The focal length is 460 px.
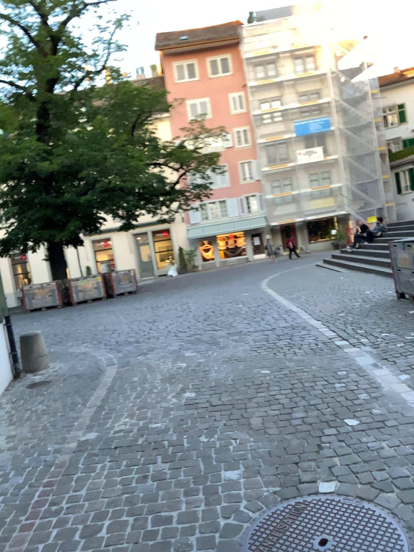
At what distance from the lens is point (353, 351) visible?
4797 millimetres

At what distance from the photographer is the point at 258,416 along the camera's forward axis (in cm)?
344

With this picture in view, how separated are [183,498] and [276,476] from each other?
523mm

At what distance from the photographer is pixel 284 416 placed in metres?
3.39

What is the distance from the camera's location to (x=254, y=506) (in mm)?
2311

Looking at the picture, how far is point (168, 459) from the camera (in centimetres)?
293

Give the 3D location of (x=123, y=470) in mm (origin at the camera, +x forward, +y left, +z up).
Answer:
(2871, 516, -1243)

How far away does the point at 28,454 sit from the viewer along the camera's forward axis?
325 centimetres

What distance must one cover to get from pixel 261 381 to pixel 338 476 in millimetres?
1789

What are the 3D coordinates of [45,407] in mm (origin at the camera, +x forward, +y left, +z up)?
(4168, 1449, -1240)

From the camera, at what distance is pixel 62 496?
2656mm

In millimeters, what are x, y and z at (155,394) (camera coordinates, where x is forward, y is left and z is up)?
(4180, 459, -1127)

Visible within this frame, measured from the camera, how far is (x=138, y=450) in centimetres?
311

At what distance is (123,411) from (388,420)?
81.4 inches

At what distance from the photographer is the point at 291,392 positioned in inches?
152
